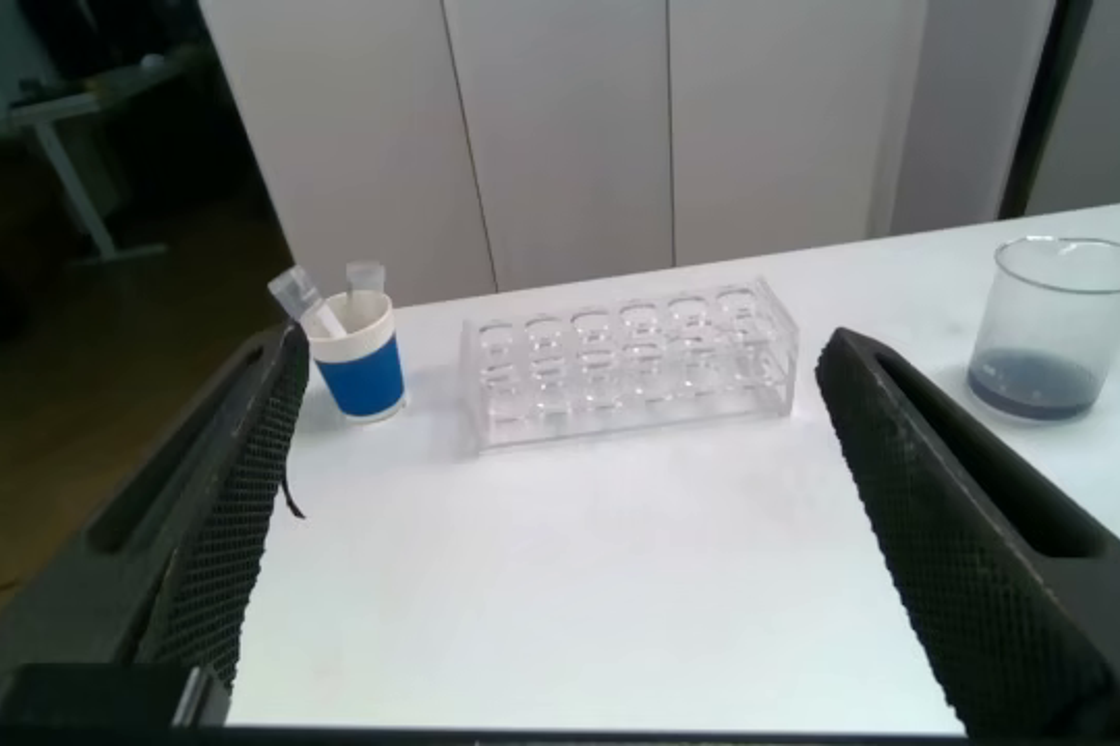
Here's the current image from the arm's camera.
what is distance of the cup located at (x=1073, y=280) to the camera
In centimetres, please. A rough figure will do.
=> 41 centimetres
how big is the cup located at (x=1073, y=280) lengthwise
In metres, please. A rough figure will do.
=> 0.12 metres
